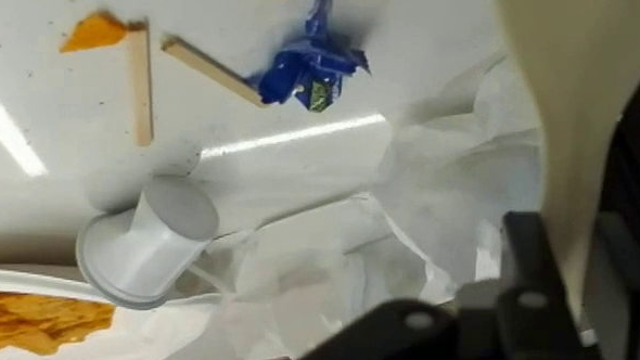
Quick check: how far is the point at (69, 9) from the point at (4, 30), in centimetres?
2.1 centimetres
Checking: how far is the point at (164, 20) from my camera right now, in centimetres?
26.4 centimetres
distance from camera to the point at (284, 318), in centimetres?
51.2 centimetres
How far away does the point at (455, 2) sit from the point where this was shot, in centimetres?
29.2 centimetres
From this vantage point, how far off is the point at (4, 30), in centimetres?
25.2 centimetres
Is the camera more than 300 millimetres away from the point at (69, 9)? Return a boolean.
False
